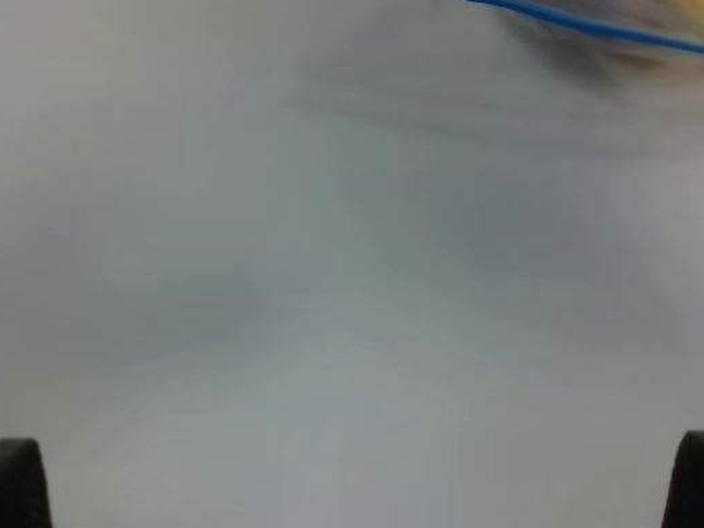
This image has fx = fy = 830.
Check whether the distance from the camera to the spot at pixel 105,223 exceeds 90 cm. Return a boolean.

false

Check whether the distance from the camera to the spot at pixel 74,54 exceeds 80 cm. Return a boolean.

false

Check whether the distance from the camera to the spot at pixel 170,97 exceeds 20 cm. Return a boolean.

true

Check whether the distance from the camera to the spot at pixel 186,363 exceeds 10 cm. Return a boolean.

true

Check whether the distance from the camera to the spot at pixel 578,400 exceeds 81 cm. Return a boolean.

false

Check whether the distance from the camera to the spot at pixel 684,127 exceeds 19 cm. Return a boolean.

true

